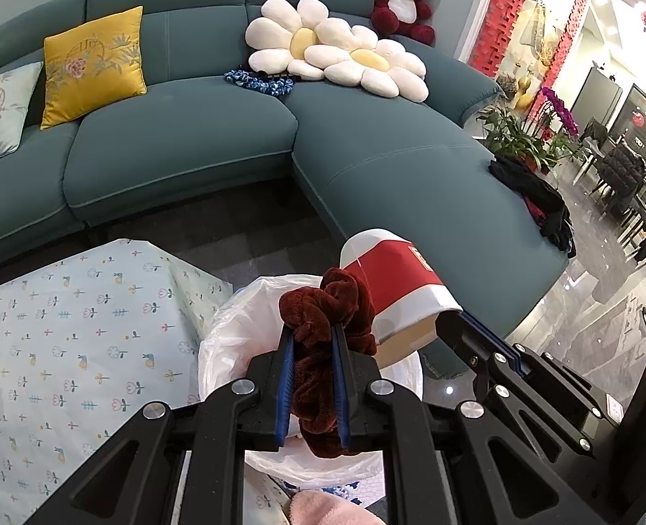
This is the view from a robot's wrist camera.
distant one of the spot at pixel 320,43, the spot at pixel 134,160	the spot at pixel 320,43
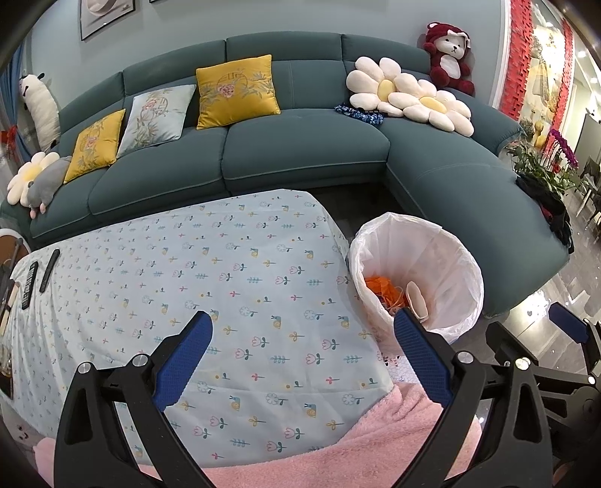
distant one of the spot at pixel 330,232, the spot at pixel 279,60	the spot at pixel 279,60
